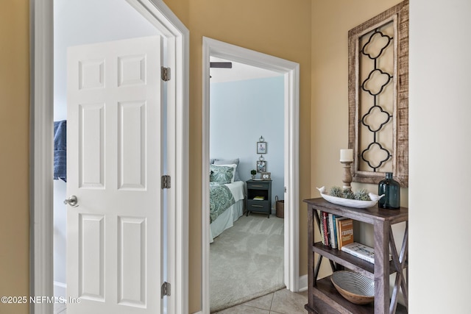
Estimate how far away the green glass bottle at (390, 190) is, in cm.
136.6
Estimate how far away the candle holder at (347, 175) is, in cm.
160.2
